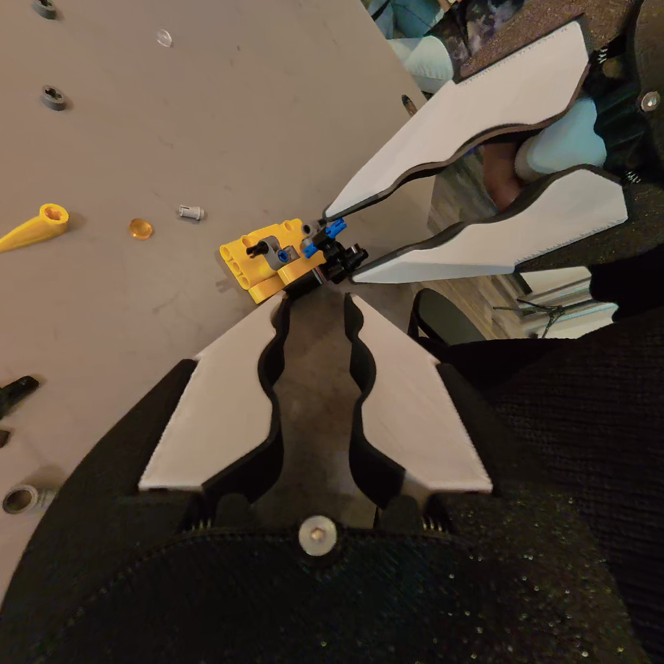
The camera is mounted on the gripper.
The z-distance from the camera to the small yellow assembly @ (267, 260) is 14.6 cm.
Between point (421, 53) and the grey pin @ (191, 212), the one closer to the camera is the grey pin @ (191, 212).
In this image, the depth of the yellow cone @ (31, 230) is roughly 10.2 cm.
